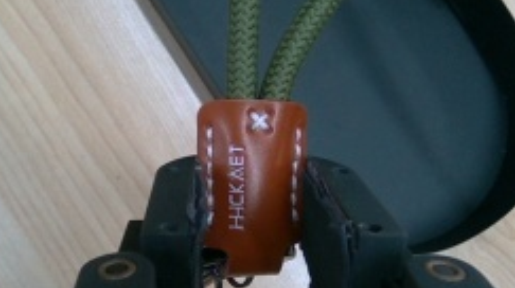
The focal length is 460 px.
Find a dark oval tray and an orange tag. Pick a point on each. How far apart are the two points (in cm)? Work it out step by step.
Dark oval tray: at (420, 85), depth: about 26.6 cm
Orange tag: at (253, 132), depth: about 9.9 cm
Gap in the image plane: about 11.9 cm
Depth gap = 26.6 - 9.9 = 16.7 cm
Straight-line distance = sqrt(gap in the image plane^2 + depth gap^2) = sqrt(11.9^2 + 16.7^2) = 20.5 cm
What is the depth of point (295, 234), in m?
0.11
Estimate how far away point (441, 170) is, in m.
0.26
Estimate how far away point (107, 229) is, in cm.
25.2
